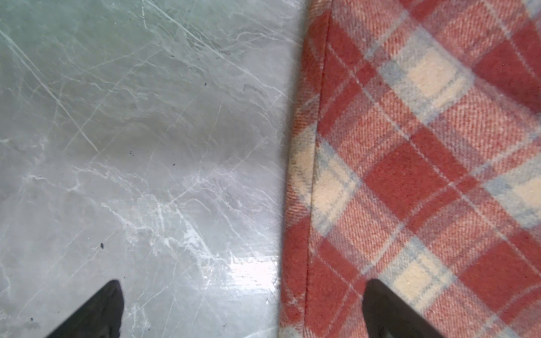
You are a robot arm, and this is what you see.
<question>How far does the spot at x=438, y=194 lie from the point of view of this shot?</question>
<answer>Approximately 7.3 inches.</answer>
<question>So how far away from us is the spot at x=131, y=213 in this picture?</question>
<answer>Approximately 7.0 inches.</answer>
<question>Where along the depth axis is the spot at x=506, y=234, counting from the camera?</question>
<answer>Approximately 7.6 inches.</answer>
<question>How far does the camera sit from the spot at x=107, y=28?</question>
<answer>Approximately 6.2 inches.</answer>
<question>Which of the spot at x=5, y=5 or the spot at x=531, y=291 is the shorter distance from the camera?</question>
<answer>The spot at x=5, y=5.</answer>
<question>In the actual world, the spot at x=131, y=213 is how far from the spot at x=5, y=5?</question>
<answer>Approximately 6.3 inches.</answer>
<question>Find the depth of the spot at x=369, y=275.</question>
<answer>Approximately 7.6 inches.</answer>
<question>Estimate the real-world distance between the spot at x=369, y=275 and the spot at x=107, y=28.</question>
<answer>Approximately 9.5 inches.</answer>
